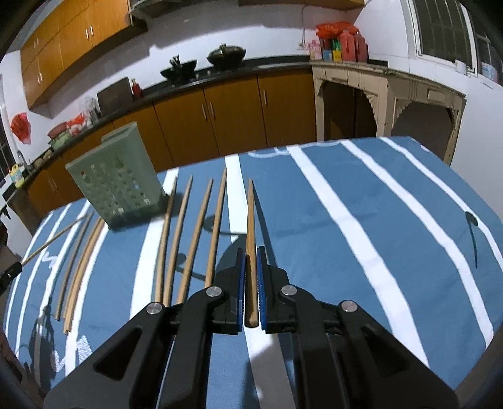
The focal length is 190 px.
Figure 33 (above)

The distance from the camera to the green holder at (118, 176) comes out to 232 millimetres.
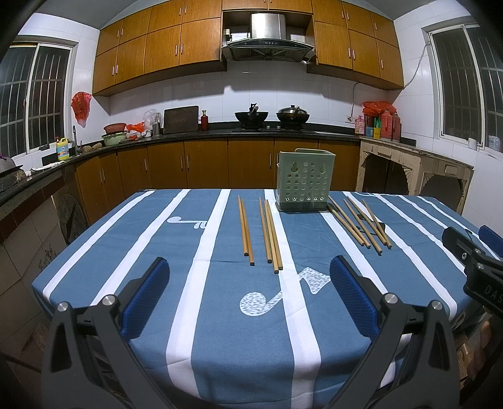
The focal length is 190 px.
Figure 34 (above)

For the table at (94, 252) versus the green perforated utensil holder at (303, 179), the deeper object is the green perforated utensil holder.
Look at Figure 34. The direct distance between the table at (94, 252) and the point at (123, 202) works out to 256 millimetres.
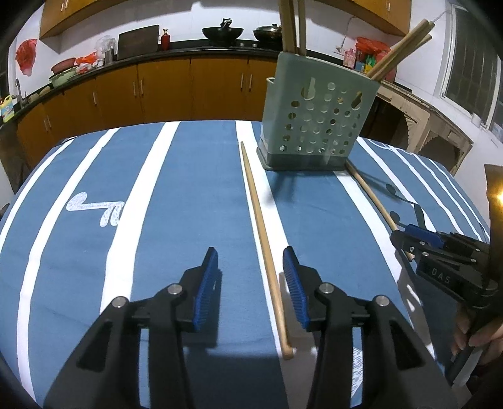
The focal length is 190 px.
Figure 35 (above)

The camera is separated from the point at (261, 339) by 108 millimetres.
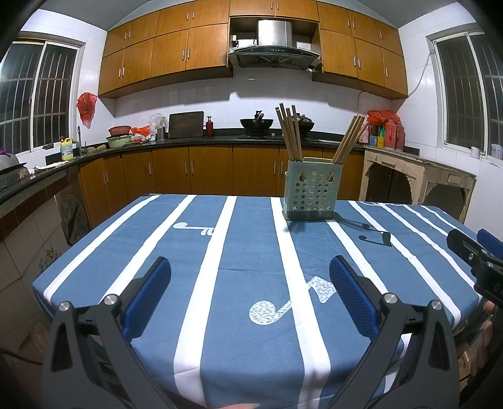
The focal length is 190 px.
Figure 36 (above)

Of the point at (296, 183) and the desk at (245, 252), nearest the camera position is the desk at (245, 252).
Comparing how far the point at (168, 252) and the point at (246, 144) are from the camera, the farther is the point at (246, 144).
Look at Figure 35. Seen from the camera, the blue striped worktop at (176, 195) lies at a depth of 193 millimetres.
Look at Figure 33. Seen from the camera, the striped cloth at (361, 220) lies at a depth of 224 millimetres.
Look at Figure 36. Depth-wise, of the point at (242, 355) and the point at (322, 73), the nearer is the point at (242, 355).
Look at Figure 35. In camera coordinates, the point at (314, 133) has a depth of 211 millimetres.
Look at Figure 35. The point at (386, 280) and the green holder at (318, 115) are 189 millimetres apart.
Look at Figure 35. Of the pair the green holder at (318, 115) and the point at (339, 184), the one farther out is the point at (339, 184).
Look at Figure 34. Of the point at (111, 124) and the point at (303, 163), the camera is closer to the point at (303, 163).
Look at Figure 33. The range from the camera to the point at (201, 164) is 399 millimetres.
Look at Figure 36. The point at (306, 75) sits 1754 millimetres from the camera.
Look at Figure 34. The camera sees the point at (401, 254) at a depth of 281 millimetres.
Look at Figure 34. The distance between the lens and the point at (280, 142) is 1526 millimetres.
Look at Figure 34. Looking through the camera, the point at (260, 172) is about 1627 millimetres away.
